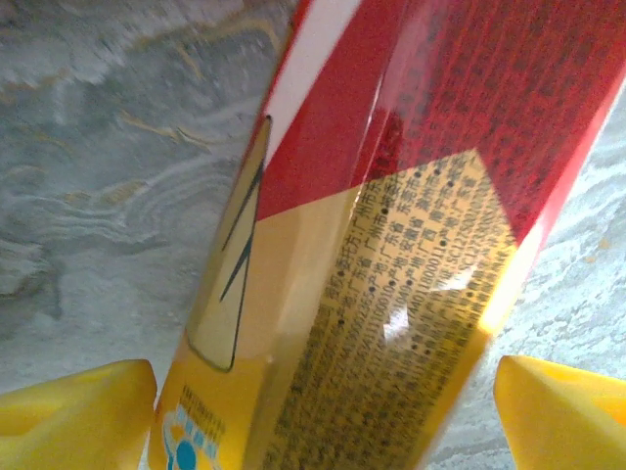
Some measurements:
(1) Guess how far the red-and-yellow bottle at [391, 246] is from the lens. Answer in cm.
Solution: Approx. 6.4 cm
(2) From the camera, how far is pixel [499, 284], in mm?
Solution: Approx. 65 mm
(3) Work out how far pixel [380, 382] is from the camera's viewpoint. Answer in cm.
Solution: Approx. 6.9 cm
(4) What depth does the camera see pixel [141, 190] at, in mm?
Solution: Approx. 115 mm
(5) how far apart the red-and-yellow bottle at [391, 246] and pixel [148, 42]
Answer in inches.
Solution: Approx. 3.7 in
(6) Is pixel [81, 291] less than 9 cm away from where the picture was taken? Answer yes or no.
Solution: No
